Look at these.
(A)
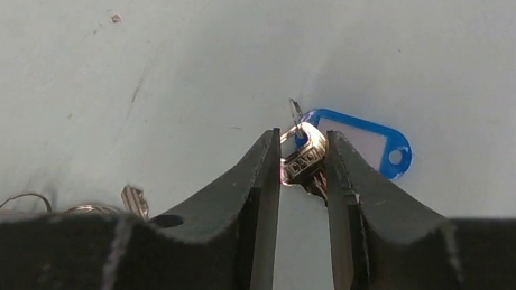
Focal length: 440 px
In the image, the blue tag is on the right.
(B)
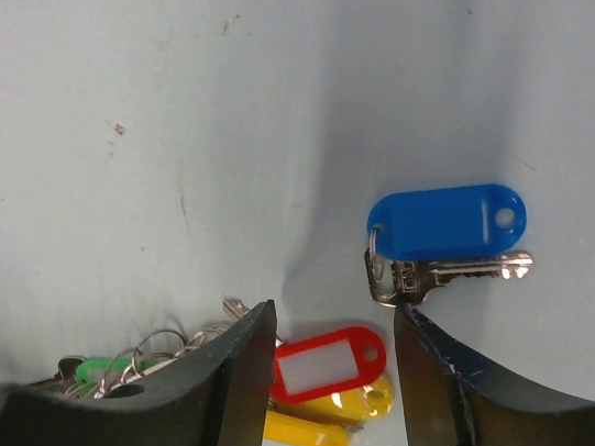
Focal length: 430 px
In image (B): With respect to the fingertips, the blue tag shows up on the right side of the frame.
